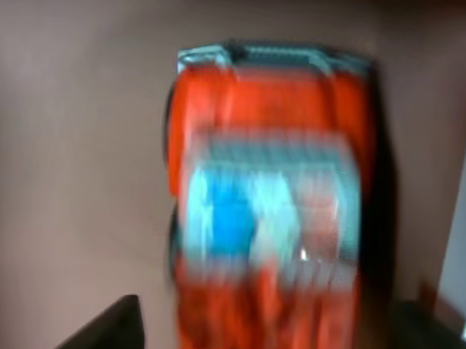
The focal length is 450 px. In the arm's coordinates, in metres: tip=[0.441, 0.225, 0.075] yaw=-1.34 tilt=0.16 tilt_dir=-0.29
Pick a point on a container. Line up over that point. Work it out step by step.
Container: at (14, 29)
Spot straight below the gripper: (272, 276)
Offset right in the picture ≈ -0.084 m
Offset up in the picture ≈ 0.056 m
Picture right, in the arm's axes = (cos(yaw), sin(yaw)) = (cos(-1.34), sin(-1.34)) = (0.229, -0.973)
Picture up, in the arm's axes = (-sin(yaw), cos(yaw)) = (0.973, 0.229)
Move = offset right × picture right + offset up × picture up = -0.084 × (0.229, -0.973) + 0.056 × (0.973, 0.229) = (0.035, 0.095) m
New position = tip + move = (0.441, 0.225) + (0.035, 0.095) = (0.476, 0.320) m
Distance to move = √(0.035² + 0.095²) = 0.101 m
Lined up before moving (within 0.02 m)? 0.101 ≥ 0.02, so no
